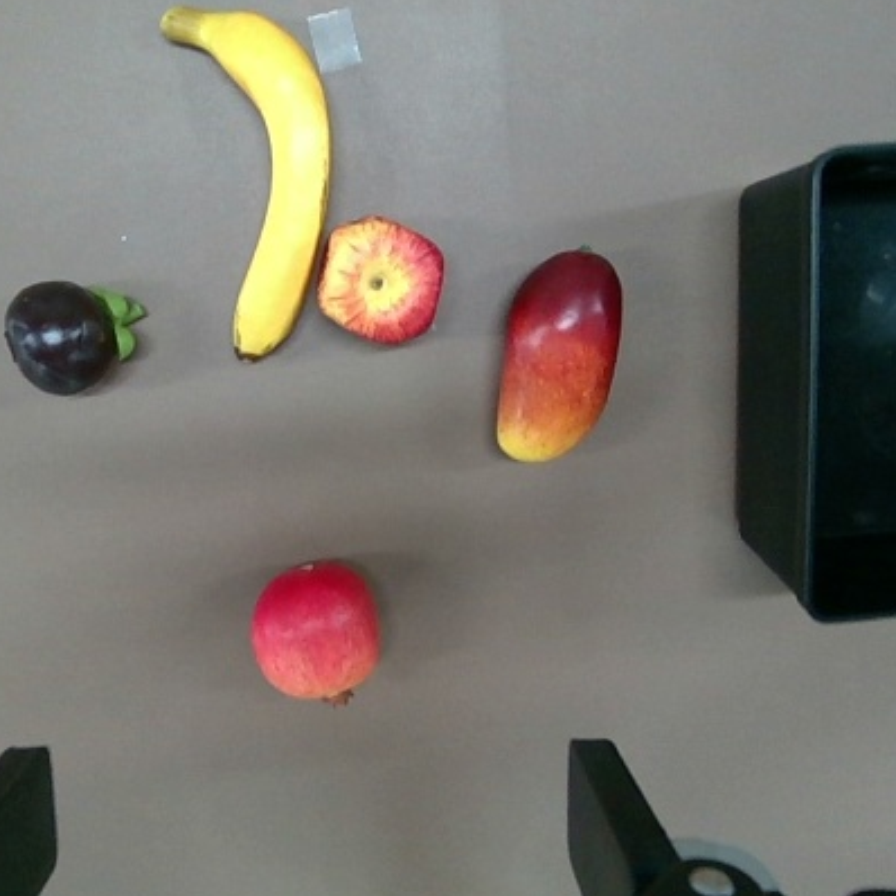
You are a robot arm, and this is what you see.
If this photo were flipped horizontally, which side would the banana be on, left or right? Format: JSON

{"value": "right"}

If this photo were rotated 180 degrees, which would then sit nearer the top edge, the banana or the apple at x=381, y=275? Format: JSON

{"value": "the apple"}

